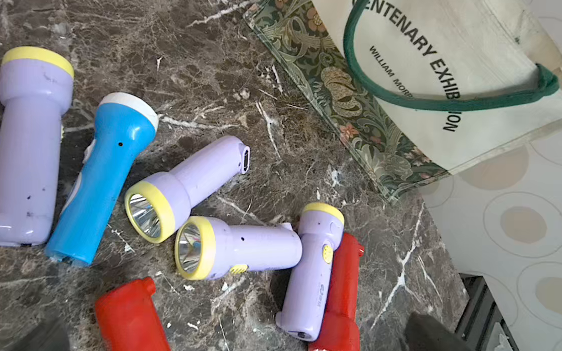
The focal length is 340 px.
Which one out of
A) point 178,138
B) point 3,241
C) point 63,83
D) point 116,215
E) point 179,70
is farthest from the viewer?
point 179,70

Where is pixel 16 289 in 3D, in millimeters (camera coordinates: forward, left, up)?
(199, 167, -67)

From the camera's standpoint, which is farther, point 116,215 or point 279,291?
point 279,291

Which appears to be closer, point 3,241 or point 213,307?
point 3,241

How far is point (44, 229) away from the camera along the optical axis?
193mm

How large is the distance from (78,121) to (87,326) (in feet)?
0.470

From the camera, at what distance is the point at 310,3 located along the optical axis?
0.403 meters

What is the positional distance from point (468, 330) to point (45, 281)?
58.6 centimetres

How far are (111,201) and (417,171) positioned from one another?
409 millimetres

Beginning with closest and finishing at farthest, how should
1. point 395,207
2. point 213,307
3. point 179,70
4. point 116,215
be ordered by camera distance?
point 116,215
point 213,307
point 179,70
point 395,207

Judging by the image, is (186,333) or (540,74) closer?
(186,333)

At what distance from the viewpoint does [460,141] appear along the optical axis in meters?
0.432

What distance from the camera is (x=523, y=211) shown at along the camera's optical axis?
61.2 centimetres

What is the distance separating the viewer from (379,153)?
0.503m

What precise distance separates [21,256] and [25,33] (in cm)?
16.4

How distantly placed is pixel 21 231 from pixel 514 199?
68.1cm

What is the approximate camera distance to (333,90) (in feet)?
1.512

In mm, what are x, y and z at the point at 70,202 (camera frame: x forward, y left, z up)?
(207, 138, -16)

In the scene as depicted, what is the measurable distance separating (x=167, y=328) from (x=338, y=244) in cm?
18.5

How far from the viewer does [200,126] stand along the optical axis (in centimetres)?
33.7

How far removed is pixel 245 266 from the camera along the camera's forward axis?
28.9cm

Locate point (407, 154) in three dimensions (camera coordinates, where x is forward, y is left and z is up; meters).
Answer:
(0.477, -0.164, 0.028)

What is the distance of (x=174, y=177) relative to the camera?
0.839ft
